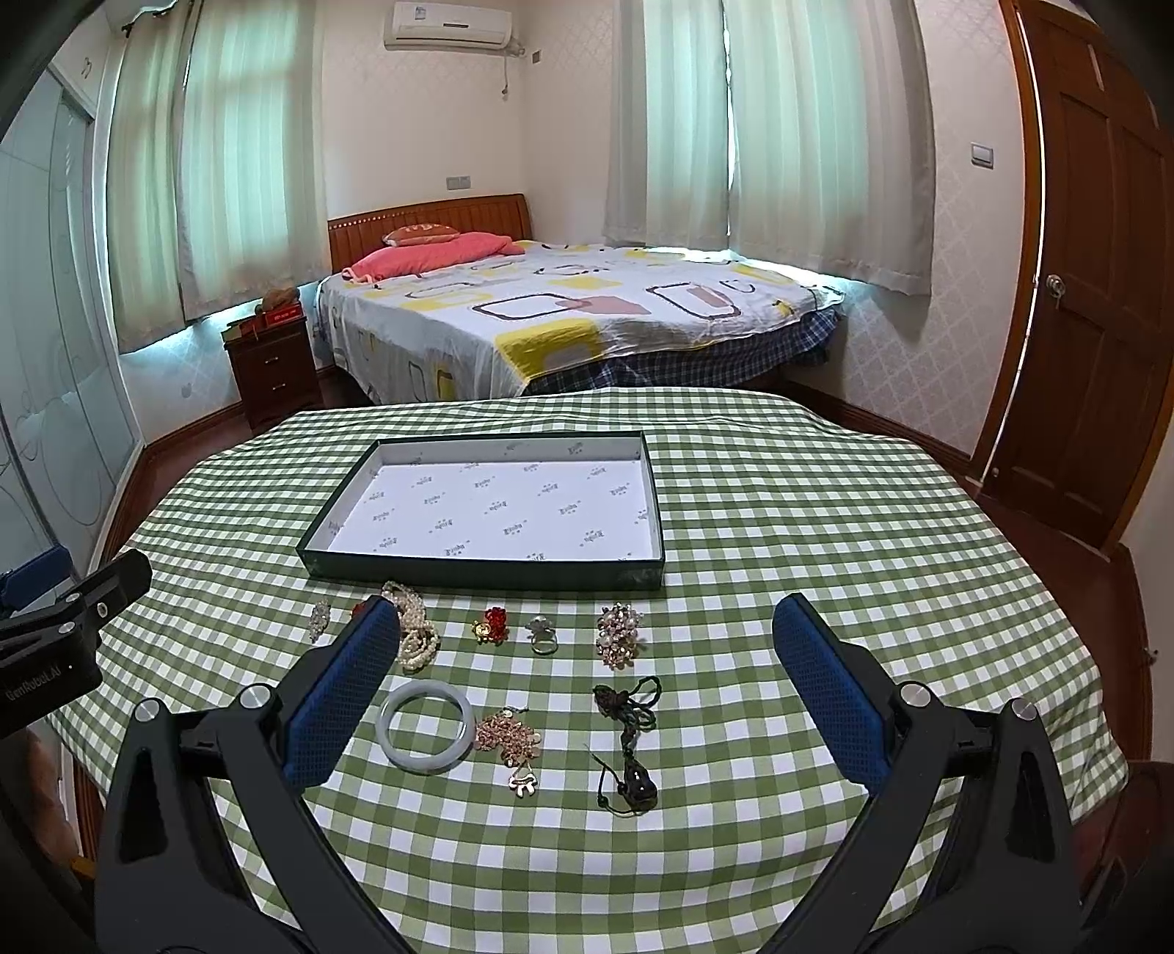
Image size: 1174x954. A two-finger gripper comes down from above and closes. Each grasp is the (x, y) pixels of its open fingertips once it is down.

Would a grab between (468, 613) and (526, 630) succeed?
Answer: Yes

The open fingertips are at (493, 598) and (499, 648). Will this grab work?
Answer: No

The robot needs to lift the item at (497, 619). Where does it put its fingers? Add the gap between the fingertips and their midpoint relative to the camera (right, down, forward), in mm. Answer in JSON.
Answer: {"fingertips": [[464, 632], [518, 619]], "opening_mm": 44, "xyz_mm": [-74, 116, 329]}

